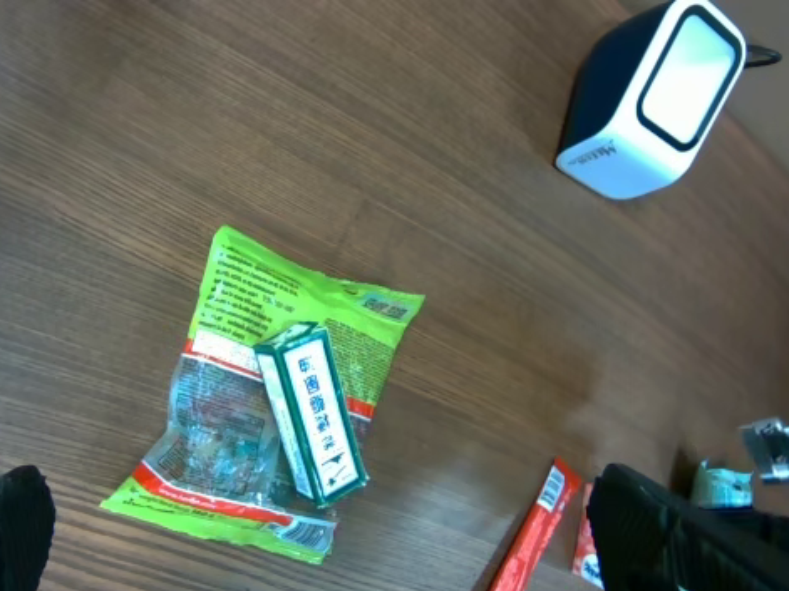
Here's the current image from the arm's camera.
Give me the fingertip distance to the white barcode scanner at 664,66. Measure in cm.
Around 41.1 centimeters.
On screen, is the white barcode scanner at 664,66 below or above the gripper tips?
Above.
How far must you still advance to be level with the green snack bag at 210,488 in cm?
Around 13.9 centimeters.
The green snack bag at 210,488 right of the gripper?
No.
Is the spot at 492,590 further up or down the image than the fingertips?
Down.
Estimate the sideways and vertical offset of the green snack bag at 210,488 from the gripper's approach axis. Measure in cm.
5.8 centimeters left, 13.8 centimeters down.
